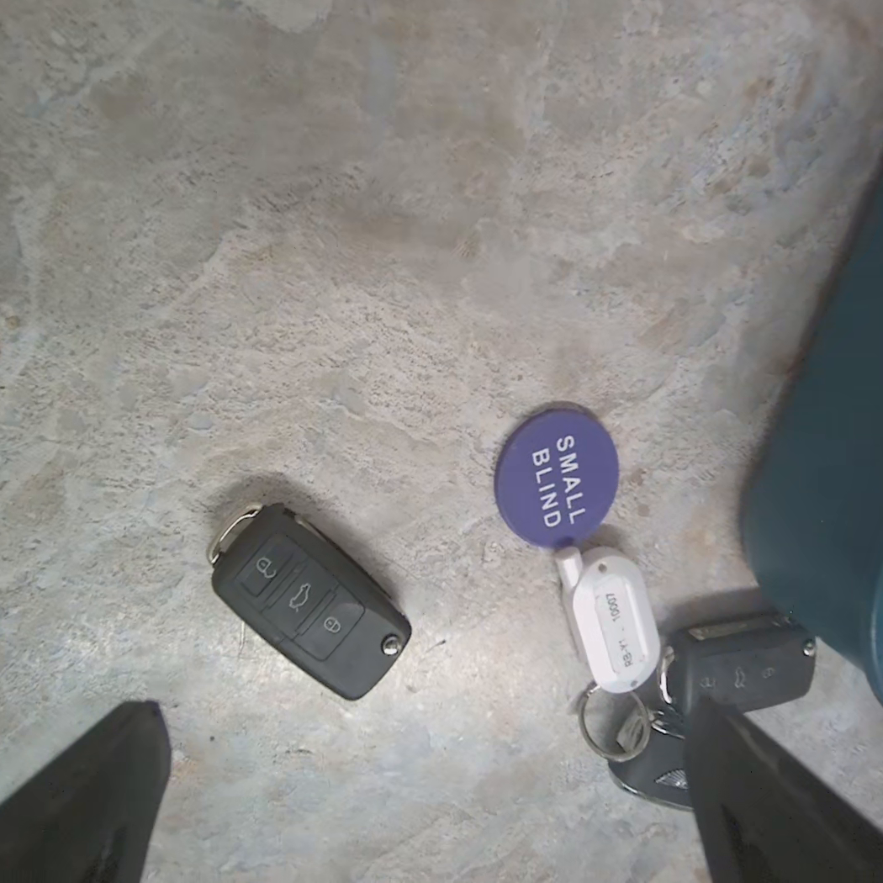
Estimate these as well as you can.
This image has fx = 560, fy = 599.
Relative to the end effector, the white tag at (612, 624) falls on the right.
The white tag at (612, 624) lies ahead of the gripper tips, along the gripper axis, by 86 mm.
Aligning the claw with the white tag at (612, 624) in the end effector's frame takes 67 mm right and 72 mm down.
